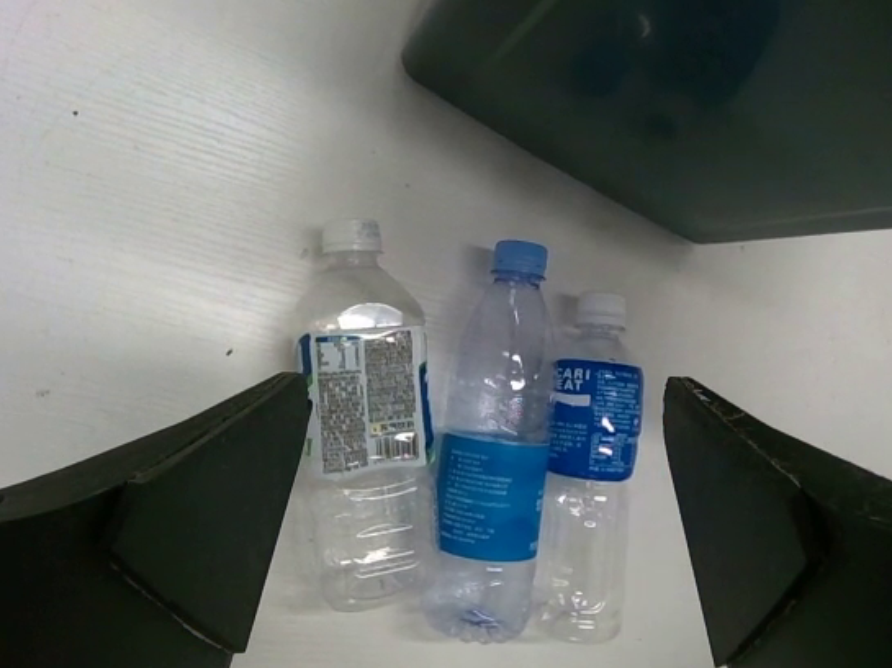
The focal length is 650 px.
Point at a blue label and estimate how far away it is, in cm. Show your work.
Pixel: (490, 478)
Endpoints: (482, 560), (495, 442)
Size in pixels = √((495 − 482)² + (560 − 442)²) = 119 px
Actual size ≈ 6.4 cm
Distance from the camera = focal length × actual size / size in pixels = 650 × 6.4 / 119 = 35.0 cm
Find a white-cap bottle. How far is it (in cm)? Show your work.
Pixel: (362, 326)
Endpoints: (358, 219), (371, 607)
Size in pixels = √((371 − 358)² + (607 − 219)²) = 388 px
Actual size ≈ 19.4 cm
Distance from the camera = focal length × actual size / size in pixels = 650 × 19.4 / 388 = 32.5 cm
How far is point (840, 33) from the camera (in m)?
0.218
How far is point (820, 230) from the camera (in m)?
0.379
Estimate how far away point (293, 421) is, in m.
0.142
